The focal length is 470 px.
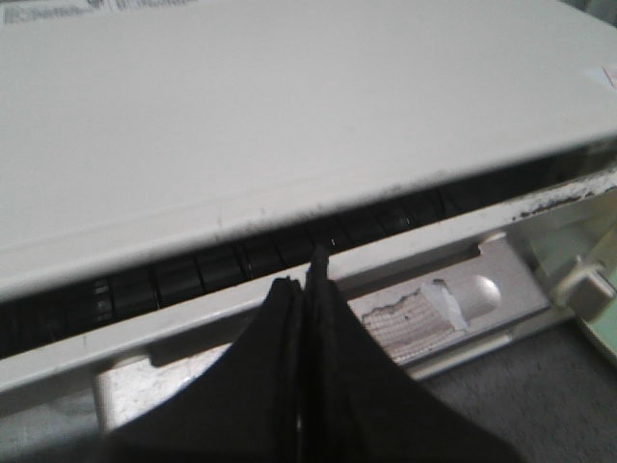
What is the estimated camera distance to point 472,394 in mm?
288

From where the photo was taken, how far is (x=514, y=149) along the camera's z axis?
0.747ft

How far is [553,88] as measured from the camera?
263 millimetres

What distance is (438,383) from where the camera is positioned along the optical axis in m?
0.291

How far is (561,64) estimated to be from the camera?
0.280 meters

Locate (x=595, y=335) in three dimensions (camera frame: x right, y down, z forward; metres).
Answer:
(0.176, 0.077, 0.294)

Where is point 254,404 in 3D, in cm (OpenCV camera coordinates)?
(-0.8, 2.7, 6.5)

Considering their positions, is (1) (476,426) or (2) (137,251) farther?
(2) (137,251)

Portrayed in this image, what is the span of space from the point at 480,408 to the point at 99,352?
0.220 meters

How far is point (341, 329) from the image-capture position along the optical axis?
0.093 m

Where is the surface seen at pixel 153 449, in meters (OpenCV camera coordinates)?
(-0.017, 0.026, 0.052)

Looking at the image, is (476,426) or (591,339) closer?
(476,426)

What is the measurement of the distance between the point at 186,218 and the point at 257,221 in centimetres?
2.9

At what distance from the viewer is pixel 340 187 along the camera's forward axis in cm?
20.7

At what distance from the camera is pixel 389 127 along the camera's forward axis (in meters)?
0.234

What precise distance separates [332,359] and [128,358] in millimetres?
122

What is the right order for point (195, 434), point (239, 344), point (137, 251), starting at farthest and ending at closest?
1. point (137, 251)
2. point (239, 344)
3. point (195, 434)

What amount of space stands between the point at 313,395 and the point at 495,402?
9.32 inches

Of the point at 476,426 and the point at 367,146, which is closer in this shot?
the point at 476,426

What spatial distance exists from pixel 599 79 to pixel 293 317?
0.833ft

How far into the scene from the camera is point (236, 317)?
0.181 meters

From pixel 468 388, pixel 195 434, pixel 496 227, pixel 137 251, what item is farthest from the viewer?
pixel 468 388

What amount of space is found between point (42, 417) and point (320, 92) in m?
0.208
